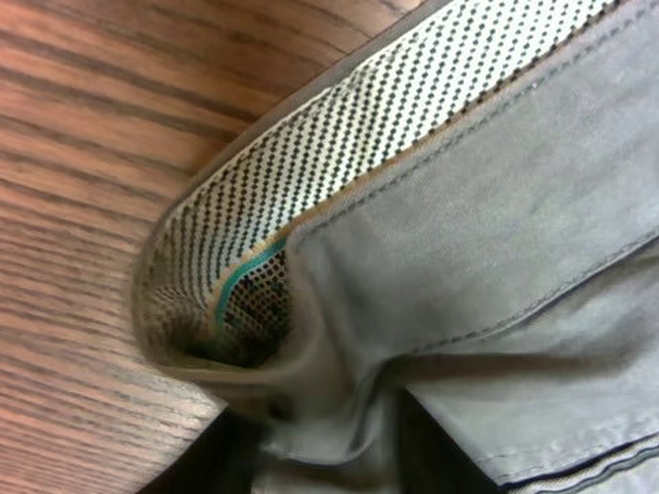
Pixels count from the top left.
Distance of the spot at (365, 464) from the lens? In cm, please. 10.7
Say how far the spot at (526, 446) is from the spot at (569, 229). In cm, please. 5.5
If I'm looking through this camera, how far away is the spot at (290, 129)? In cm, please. 8.3
